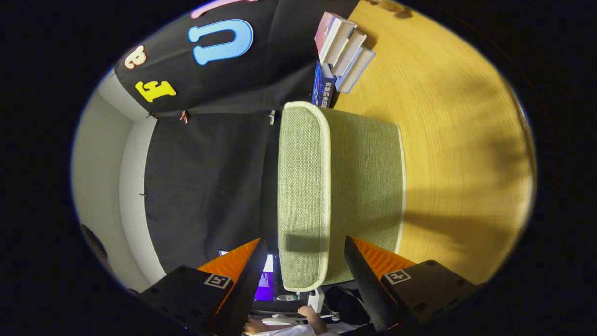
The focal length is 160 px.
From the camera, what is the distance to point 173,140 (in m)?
1.044

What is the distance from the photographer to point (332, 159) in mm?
182

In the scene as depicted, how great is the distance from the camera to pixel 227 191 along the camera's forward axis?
98.7cm

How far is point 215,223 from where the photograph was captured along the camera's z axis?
0.938m

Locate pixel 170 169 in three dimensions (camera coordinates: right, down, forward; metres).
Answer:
(-1.042, -0.009, 0.993)

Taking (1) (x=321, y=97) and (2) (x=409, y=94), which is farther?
(1) (x=321, y=97)

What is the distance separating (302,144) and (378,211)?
0.449ft

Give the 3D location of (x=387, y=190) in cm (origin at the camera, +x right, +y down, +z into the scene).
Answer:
(11.8, 3.3, 19.0)

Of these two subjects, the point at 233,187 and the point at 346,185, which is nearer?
the point at 346,185

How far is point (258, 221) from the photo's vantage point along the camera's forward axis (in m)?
0.948

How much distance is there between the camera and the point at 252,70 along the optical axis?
72.9cm

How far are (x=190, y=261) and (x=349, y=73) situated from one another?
5.054 ft

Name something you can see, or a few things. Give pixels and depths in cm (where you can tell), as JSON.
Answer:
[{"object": "black cloth wall", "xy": [208, 179], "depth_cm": 99.7}, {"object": "wooden table", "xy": [458, 156]}, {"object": "blue-spined book", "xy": [324, 88], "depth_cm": 40.9}]

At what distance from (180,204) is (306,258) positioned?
1.217m

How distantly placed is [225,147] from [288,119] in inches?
39.70

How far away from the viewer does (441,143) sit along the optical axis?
12.6 centimetres

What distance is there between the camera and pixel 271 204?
3.167 ft

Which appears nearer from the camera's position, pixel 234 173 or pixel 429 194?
pixel 429 194
